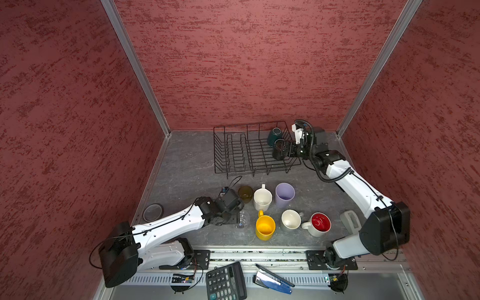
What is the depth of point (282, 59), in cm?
89.0
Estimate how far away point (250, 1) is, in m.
0.71
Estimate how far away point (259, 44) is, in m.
0.84
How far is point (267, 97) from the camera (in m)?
1.06
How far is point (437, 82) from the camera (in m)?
0.65
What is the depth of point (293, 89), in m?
1.02
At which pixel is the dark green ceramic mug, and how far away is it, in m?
(276, 134), 1.050 m
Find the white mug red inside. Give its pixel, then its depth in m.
(319, 224), 0.836 m
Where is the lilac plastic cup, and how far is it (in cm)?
(285, 192), 85.4 cm
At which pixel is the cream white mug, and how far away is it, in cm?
(290, 218), 82.7 cm
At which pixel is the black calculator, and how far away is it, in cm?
(227, 282), 68.7 cm
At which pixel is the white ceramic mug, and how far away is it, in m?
(262, 197), 0.877 m
